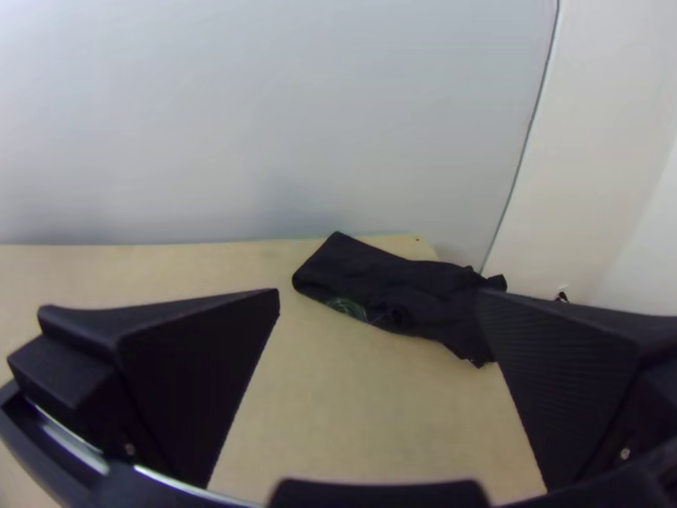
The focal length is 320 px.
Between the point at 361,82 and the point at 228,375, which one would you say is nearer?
the point at 228,375

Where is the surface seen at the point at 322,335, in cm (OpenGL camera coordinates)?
(-2.5, -11.6, -45.1)

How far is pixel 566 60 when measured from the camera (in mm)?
492

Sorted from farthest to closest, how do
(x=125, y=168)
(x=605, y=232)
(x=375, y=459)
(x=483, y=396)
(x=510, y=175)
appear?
1. (x=605, y=232)
2. (x=510, y=175)
3. (x=125, y=168)
4. (x=483, y=396)
5. (x=375, y=459)

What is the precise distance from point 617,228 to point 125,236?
1.631 m

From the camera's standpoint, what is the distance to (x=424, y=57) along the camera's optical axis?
48.5 centimetres

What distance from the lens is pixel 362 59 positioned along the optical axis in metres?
0.474

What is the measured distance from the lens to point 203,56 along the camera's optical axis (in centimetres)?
42.4

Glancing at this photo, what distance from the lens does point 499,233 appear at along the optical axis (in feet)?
2.655

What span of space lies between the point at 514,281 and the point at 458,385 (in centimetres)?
73.2

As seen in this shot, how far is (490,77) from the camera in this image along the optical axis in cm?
52.3

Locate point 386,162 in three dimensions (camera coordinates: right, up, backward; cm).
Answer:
(9.4, 18.0, -61.4)

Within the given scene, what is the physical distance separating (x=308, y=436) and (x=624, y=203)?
1300 mm

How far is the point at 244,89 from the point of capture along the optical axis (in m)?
0.476

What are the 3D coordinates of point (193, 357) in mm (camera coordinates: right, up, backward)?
(-34, -24, -66)

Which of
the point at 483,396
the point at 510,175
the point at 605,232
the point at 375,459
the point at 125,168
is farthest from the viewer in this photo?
the point at 605,232

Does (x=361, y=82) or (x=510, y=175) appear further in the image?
(x=510, y=175)

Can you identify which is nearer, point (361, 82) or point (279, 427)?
point (279, 427)

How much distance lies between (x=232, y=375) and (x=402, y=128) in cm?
58.1

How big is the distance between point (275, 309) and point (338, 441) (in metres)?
0.300

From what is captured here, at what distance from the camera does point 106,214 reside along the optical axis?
0.560m

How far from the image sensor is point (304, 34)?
43.1 cm

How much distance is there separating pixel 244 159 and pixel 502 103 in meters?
0.538
